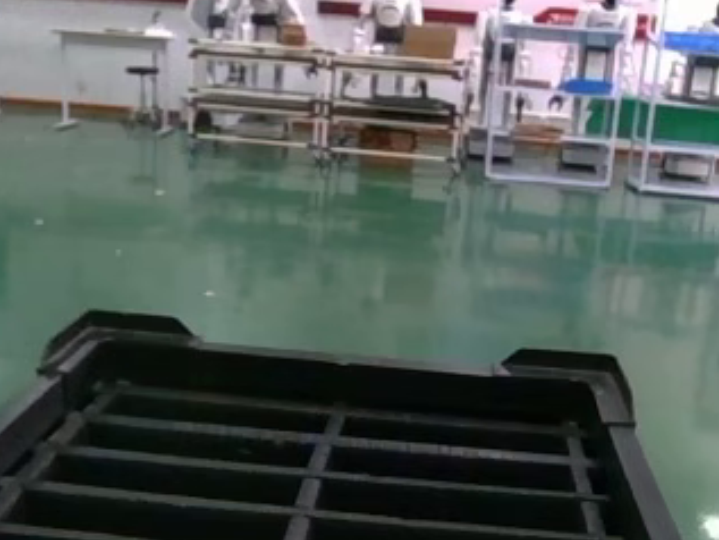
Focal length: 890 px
Input: Depth comparison between the surface at (12, 380) and the surface at (200, 76): which is farther?
Output: surface at (200, 76)
Input: Estimate the real-world distance between the surface at (155, 239) and the surface at (509, 271). I need it in m. Leave out the unit.
Output: 1.73
Input: depth of the surface at (509, 271)
I need it in m. Leave out the unit.
Output: 4.31
Input: Can you tell if the surface at (341, 189) is closer to the camera than the surface at (300, 96)?
Output: yes
Input: Need depth of the surface at (529, 91) from the camera. I need it in m. Leave out the unit.
Output: 7.01
Input: How far away does the surface at (155, 239) sit from the point where this was shot in m? Leave out the unit.
Output: 4.39
